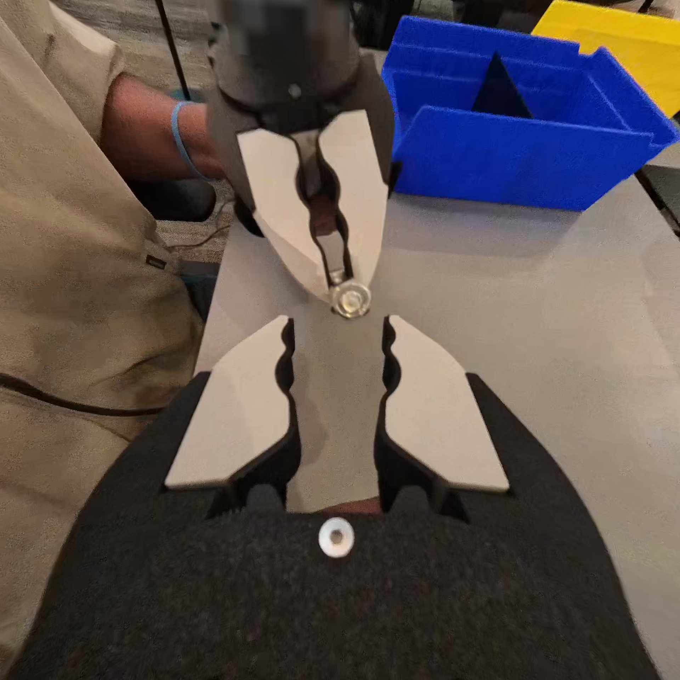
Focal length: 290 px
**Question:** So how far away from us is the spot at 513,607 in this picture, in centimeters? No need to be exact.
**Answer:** 4 cm.

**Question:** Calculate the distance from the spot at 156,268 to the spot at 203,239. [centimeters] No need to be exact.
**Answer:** 106 cm.

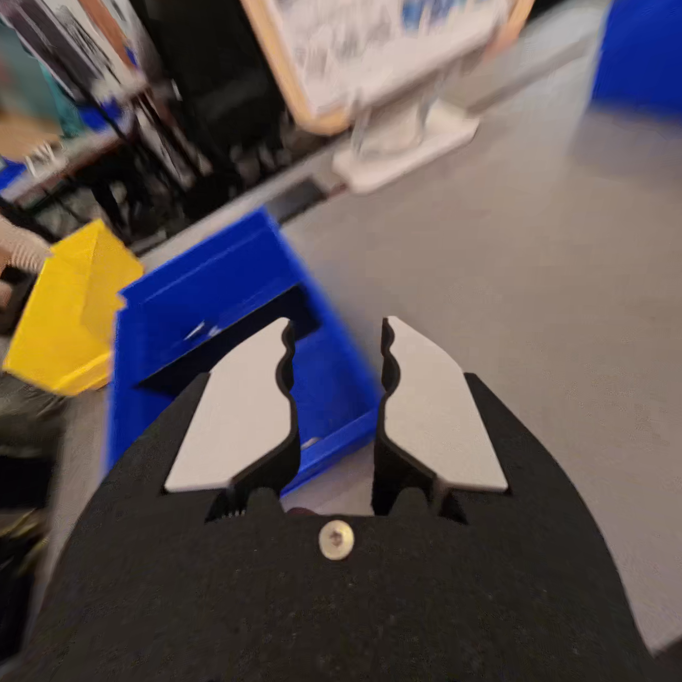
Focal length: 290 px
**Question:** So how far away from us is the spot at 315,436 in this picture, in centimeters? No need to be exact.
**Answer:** 29 cm.

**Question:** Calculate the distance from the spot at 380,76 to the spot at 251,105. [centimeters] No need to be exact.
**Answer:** 148 cm.

